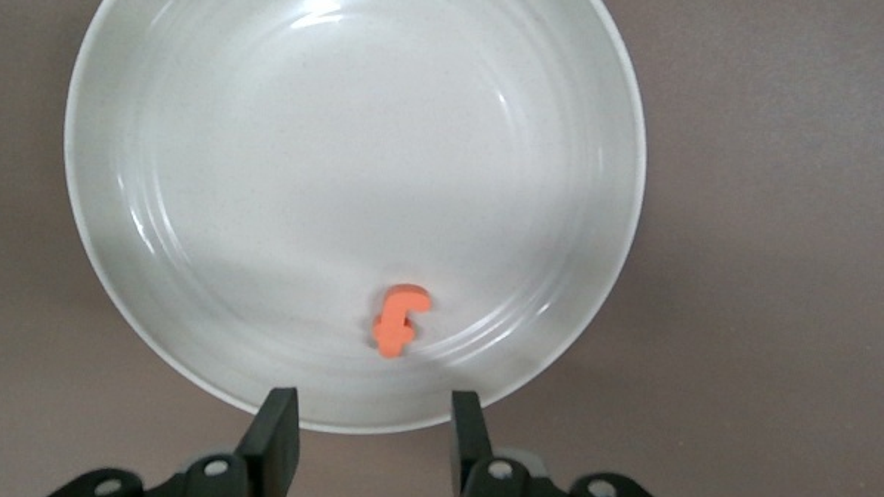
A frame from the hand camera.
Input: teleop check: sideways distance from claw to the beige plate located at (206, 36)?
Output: left: 6.1 centimetres
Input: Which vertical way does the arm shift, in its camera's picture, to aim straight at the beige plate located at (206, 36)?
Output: up
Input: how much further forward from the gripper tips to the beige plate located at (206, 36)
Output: 4.8 centimetres
